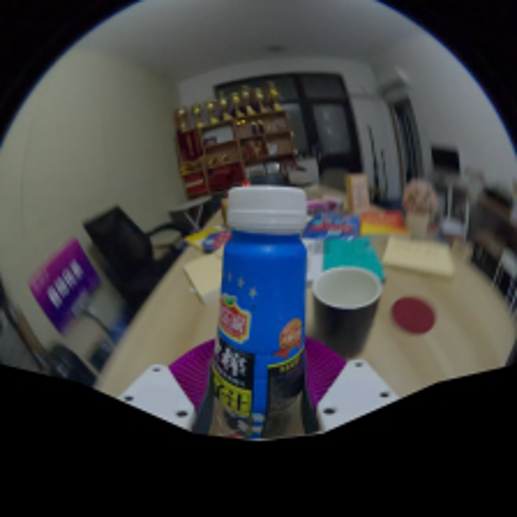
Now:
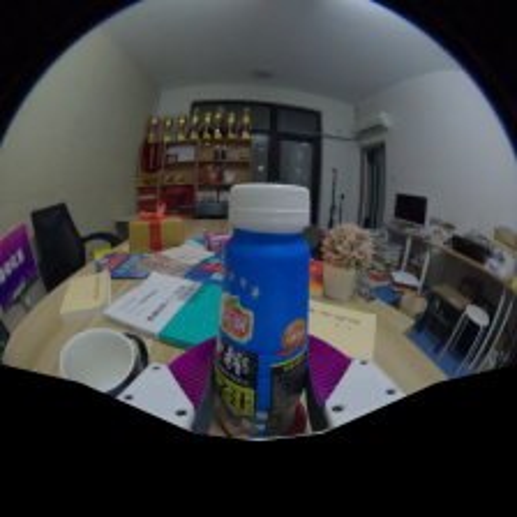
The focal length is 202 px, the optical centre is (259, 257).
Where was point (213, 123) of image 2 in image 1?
[243, 101]
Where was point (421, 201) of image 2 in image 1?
[453, 153]
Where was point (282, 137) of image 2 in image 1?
[313, 102]
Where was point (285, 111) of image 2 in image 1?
[307, 78]
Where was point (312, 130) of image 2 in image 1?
[339, 92]
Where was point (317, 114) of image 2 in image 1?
[338, 76]
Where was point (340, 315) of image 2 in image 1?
[426, 248]
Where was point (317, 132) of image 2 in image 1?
[343, 93]
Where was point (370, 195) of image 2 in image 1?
[407, 148]
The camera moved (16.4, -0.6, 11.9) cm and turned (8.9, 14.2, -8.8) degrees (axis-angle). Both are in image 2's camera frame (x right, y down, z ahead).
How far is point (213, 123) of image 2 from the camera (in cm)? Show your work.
In image 1: (243, 101)
Lens distortion: too large to triangulate
Estimated depth ~ 259.8 cm
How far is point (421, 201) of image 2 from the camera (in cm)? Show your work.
In image 1: (453, 153)
Lens distortion: too large to triangulate
Estimated depth ~ 168.8 cm
